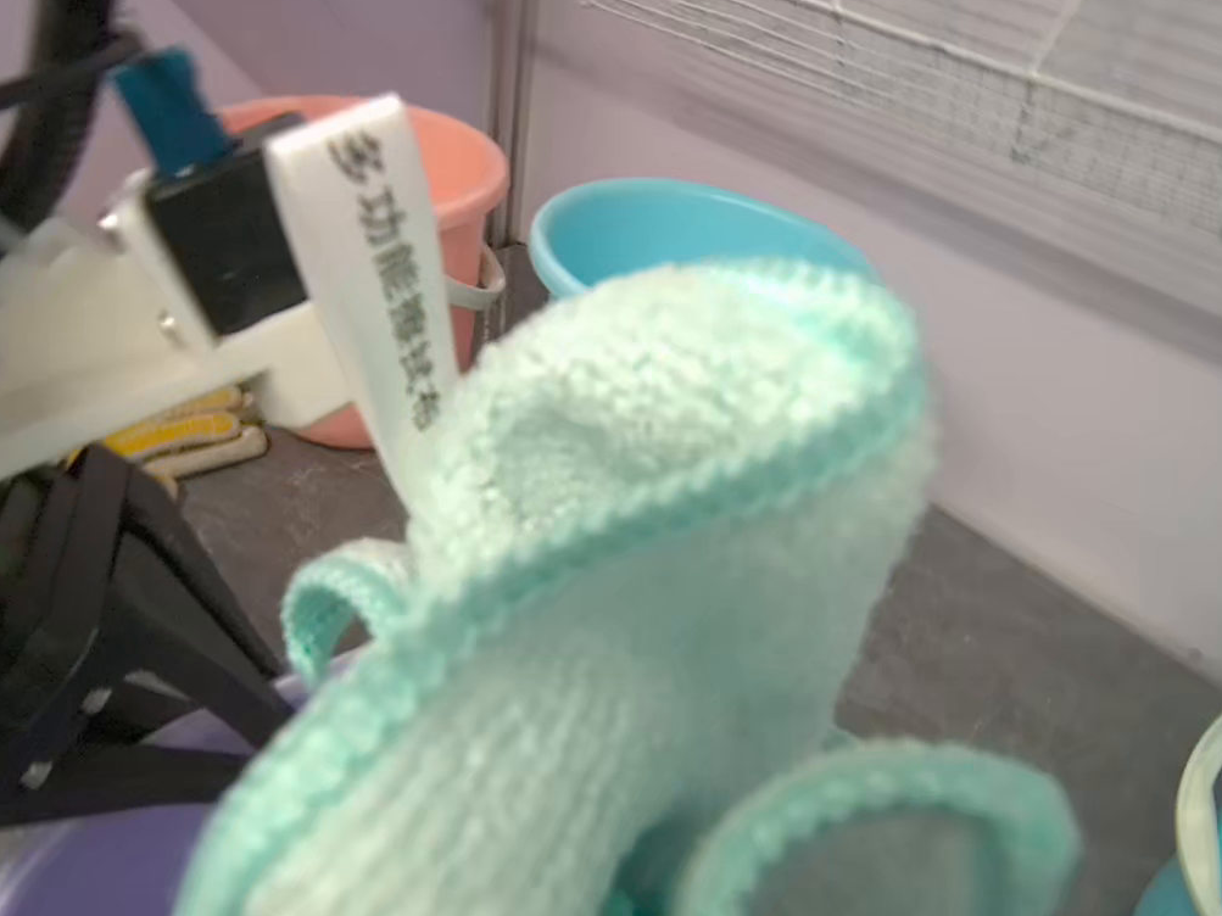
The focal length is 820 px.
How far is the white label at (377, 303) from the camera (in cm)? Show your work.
Physical span ≈ 2.1 cm
Edge pixels: (322, 322), (443, 282)
Span in pixels = √((443 - 322)² + (322 - 282)²) = 127 px
Depth = focal length × physical span / span in pixels = 820 × 2.1 / 127 = 13.6 cm
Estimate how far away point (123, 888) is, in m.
0.21
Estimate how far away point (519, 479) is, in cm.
6.6
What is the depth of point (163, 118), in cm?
13.1
